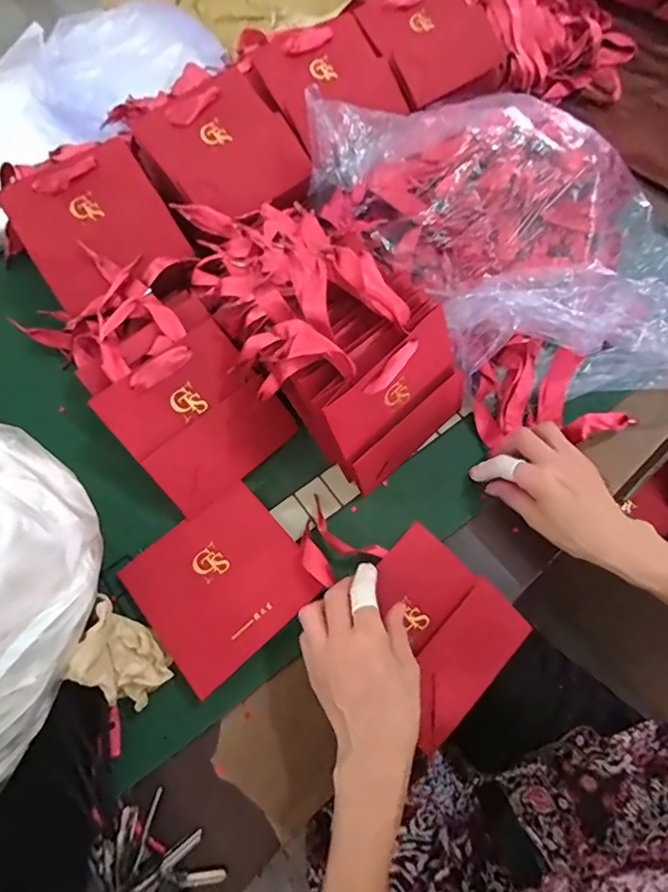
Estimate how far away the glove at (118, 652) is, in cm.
41.4
